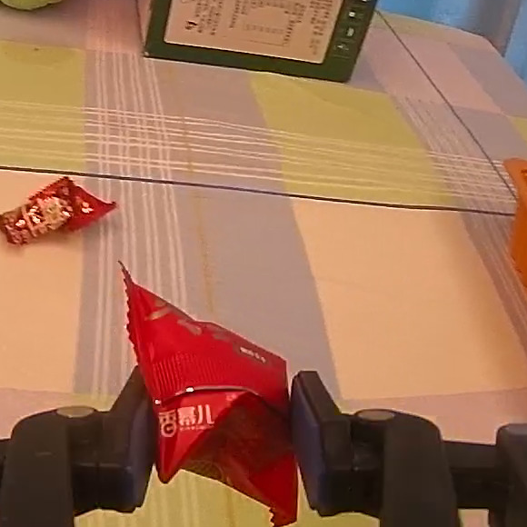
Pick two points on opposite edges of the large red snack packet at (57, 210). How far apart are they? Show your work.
Real size ≈ 6.0 cm
Edges: (6, 239), (89, 193)
Size in the image = √((89 - 6)² + (239 - 193)²) = 95 px
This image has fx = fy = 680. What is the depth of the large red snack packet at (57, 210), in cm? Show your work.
Depth = focal length · real size / size in the image = 680 · 6.0 / 95 = 42.9 cm
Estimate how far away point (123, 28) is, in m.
0.641
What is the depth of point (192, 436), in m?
0.128
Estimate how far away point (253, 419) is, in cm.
13.9
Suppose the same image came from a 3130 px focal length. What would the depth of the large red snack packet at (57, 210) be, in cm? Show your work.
Depth = focal length · real size / size in the image = 3130 · 6.0 / 95 = 197.7 cm
